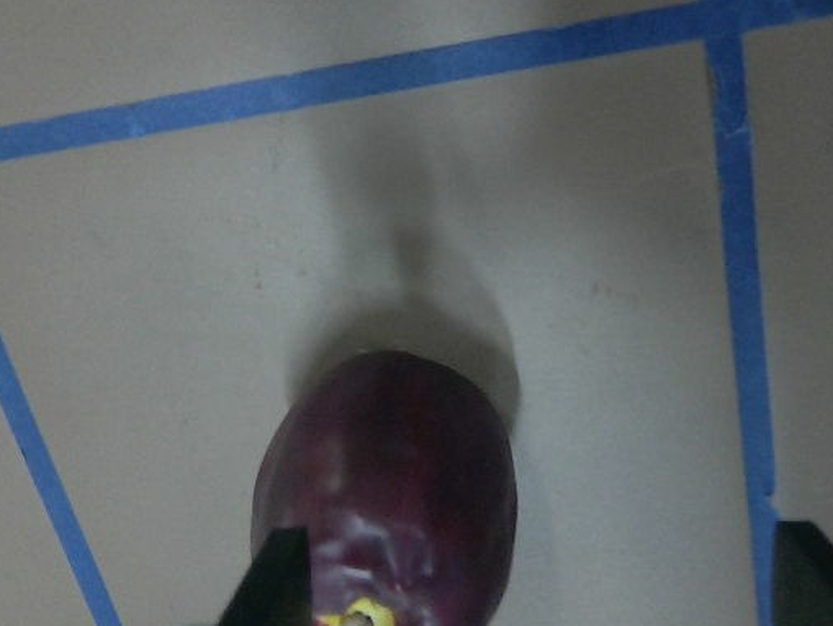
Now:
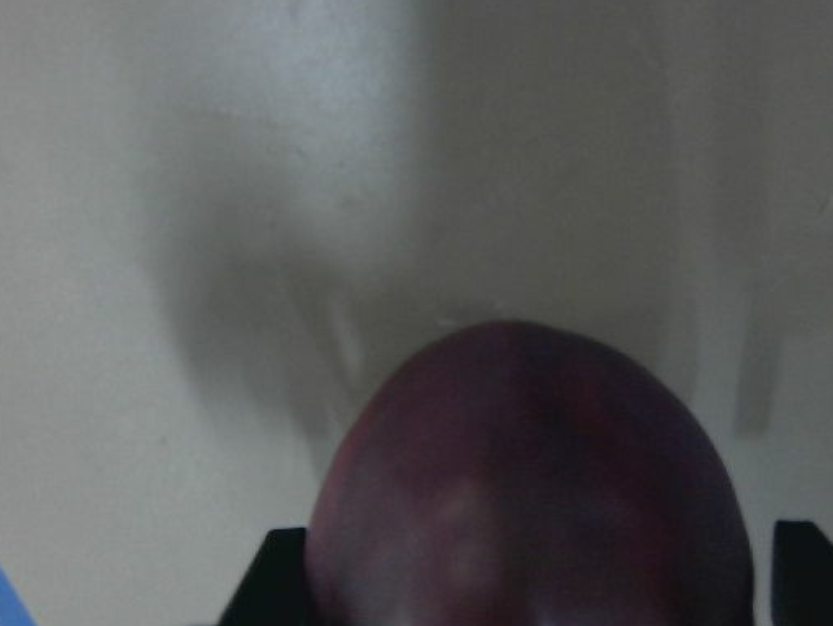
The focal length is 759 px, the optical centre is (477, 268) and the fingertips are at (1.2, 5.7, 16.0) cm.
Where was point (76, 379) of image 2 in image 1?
[133, 377]
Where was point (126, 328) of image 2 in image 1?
[167, 346]
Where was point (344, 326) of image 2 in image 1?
[299, 350]
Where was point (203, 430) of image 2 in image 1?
[210, 415]
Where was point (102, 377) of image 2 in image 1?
[150, 377]
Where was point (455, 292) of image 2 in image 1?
[367, 332]
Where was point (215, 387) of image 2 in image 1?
[219, 387]
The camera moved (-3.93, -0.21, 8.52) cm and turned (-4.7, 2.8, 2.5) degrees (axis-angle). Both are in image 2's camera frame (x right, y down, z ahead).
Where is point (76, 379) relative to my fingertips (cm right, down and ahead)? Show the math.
Same point in image 1: (133, 377)
Lens distortion: small
With the camera's turn undone = (133, 377) rotated by (4.7, -2.8, -2.5) degrees = (95, 332)
Parallax in y = 332 - 379 = -47 px
Pixels from centre = 332 - 268 = 64 px
Depth = (focal length × move down - pixels from centre × move ahead) / parallax = (759 × (-0.21) - 64 × 8.52) / (-47) = (-159.39 - 545.28) / (-47) = -704.67 / (-47) = 15.0 cm
Right of the camera = (x - centre x) × depth / focal length = (76 - 477) × 15.0 / 759 = -7.9 cm
Down from the camera = (y - centre y) × depth / focal length = (379 - 268) × 15.0 / 759 = 2.2 cm
Offset = (right, down, depth) - fingertips = (-7.9, 2.2, 15.0) - (1.2, 5.7, 16.0) = (-9.1, -3.5, -1.0) cm
Between the fingers? no
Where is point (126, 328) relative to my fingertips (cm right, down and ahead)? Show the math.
Same point in image 1: (167, 346)
Lens distortion: small
With the camera's turn undone = (167, 346) rotated by (4.7, -2.8, -2.5) degrees = (127, 299)
Parallax in y = 299 - 328 = -29 px
Pixels from centre = 299 - 268 = 31 px
Depth = (focal length × move down - pixels from centre × move ahead) / parallax = (759 × (-0.21) - 31 × 8.52) / (-29) = (-159.39 - 264.12) / (-29) = -423.51 / (-29) = 14.6 cm
Right of the camera = (x - centre x) × depth / focal length = (126 - 477) × 14.6 / 759 = -6.8 cm
Down from the camera = (y - centre y) × depth / focal length = (328 - 268) × 14.6 / 759 = 1.2 cm
Offset = (right, down, depth) - fingertips = (-6.8, 1.2, 14.6) - (1.2, 5.7, 16.0) = (-8.0, -4.5, -1.4) cm
Between the fingers? no
